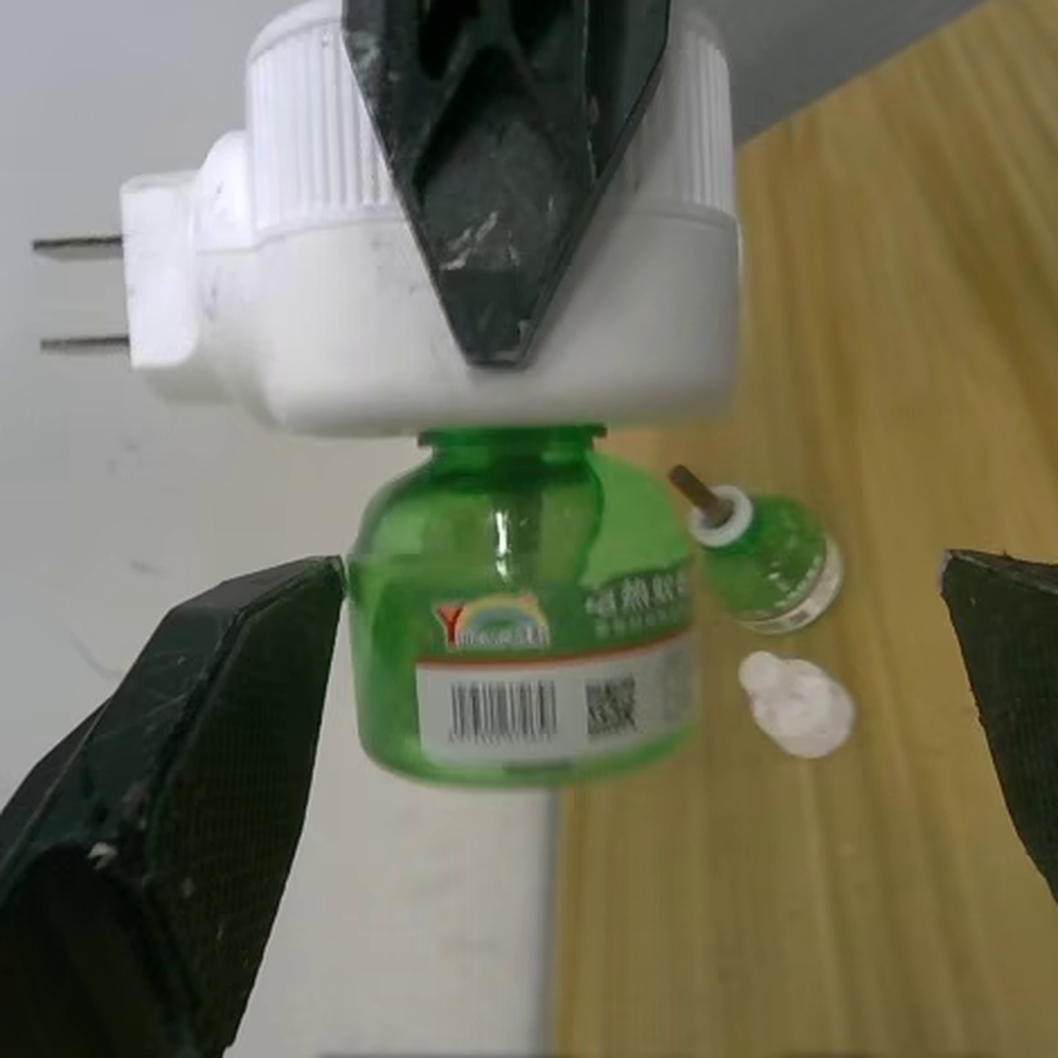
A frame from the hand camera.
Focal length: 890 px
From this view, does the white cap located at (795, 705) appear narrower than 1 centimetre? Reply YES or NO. NO.
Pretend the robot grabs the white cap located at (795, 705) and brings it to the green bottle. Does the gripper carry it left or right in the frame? left
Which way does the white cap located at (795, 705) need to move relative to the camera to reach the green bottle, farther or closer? closer
